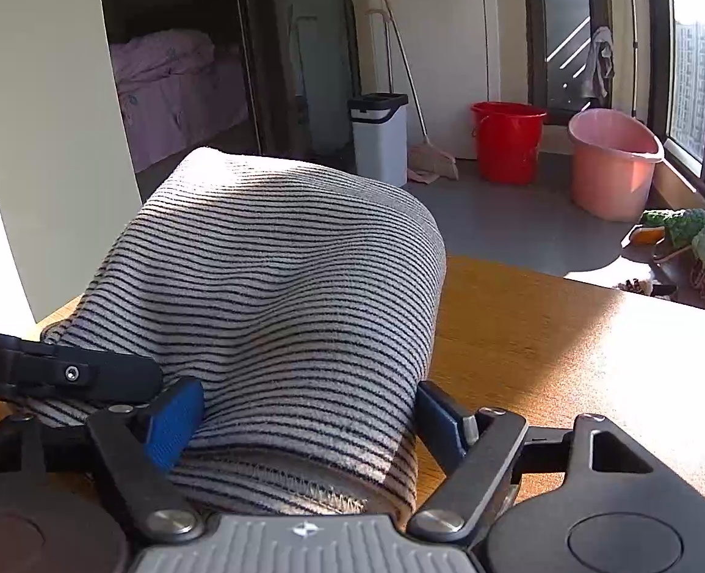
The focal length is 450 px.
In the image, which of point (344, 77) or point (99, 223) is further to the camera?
point (344, 77)

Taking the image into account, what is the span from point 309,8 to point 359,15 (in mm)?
269

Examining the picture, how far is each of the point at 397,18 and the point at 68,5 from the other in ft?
5.734

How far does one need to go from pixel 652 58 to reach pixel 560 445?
2375 millimetres

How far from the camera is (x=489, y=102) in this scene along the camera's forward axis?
2.041m

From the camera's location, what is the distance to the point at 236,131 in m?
2.206

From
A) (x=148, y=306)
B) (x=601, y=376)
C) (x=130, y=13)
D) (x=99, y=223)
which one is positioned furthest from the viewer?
(x=130, y=13)

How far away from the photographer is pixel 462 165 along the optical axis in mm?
2143

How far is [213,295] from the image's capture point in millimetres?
161

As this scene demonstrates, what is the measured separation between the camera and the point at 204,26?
5.657 ft

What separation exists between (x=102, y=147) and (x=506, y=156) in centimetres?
165.1

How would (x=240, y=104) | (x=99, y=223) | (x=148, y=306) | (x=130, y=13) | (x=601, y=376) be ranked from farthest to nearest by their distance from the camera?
(x=240, y=104) > (x=130, y=13) > (x=99, y=223) > (x=601, y=376) > (x=148, y=306)

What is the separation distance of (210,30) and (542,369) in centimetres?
209.9

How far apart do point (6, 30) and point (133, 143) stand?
119.4cm

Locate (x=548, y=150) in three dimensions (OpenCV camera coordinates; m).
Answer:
(1.036, -0.697, 2.153)

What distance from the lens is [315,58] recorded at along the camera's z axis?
1960mm

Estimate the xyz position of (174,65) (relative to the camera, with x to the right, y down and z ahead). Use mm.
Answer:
(-725, -930, 1643)

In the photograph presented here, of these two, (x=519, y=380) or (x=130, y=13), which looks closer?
(x=519, y=380)

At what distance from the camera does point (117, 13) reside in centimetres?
132.1

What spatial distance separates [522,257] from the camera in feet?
4.558

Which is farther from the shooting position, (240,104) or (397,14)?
(240,104)

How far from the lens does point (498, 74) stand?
197.3cm

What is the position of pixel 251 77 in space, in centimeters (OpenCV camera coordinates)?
(-31.9, -68.2, 135.1)
